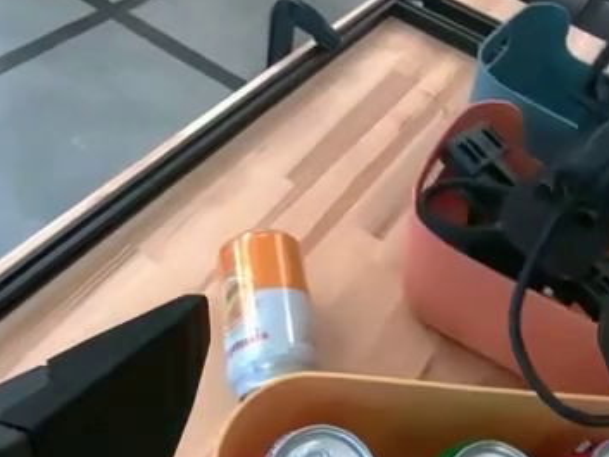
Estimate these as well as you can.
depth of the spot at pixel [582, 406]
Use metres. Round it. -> 0.30 m.
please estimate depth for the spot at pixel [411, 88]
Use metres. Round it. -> 0.65 m.
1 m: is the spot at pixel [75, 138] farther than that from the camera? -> Yes.
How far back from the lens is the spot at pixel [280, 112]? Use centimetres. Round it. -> 60 cm.
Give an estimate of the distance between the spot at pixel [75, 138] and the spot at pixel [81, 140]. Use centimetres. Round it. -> 2 cm.
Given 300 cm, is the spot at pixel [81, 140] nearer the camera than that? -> Yes.
